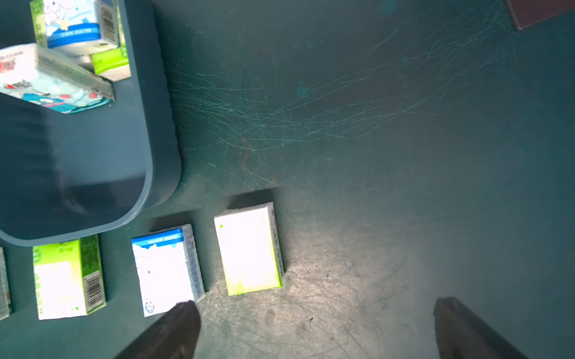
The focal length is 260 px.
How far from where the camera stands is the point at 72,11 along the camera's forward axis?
246 mm

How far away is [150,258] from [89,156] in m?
0.131

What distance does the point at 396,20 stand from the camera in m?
0.251

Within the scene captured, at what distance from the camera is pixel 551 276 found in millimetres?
232

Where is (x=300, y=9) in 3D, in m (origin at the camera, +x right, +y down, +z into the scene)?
(0.015, -0.166, 0.267)

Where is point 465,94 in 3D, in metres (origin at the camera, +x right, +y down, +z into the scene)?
(0.180, -0.080, 0.242)

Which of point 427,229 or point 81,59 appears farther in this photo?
point 81,59

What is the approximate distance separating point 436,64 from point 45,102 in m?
0.385

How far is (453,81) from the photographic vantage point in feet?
0.798

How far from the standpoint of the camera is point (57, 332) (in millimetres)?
318

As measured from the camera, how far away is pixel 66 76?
0.819ft

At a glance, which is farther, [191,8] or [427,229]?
[191,8]

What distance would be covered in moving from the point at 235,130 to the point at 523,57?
301mm

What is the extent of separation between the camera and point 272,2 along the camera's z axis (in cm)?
27.1

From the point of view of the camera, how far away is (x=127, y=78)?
0.972 ft

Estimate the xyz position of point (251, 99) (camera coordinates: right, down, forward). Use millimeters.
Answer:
(-37, -80, 277)

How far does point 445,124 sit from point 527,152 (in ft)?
0.277

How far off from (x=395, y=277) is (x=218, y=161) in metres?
0.218

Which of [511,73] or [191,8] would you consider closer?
[511,73]

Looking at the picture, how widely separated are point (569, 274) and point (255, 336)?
32.3 cm

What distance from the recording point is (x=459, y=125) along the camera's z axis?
9.57 inches
